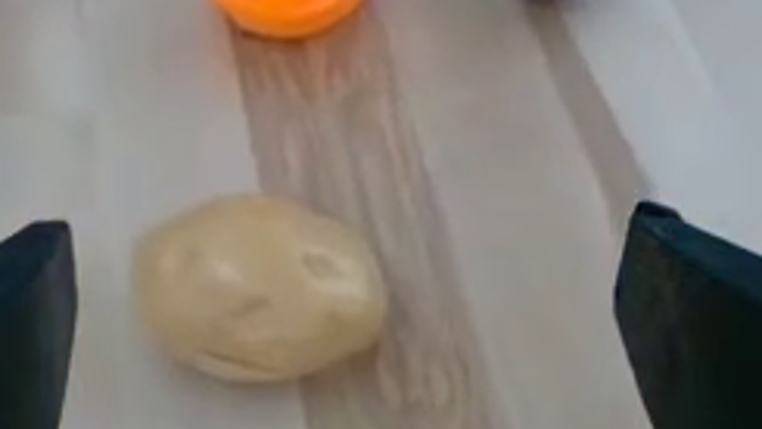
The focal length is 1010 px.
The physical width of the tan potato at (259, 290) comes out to six centimetres.
